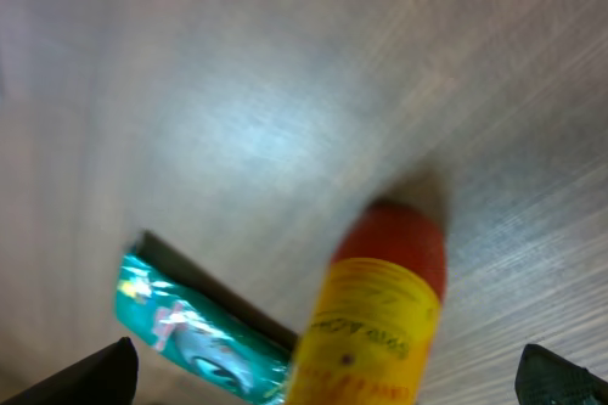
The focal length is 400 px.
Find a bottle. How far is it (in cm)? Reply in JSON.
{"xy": [364, 346], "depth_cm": 15.9}
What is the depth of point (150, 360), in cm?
47.8
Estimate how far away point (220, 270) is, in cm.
31.4
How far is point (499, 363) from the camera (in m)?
0.269
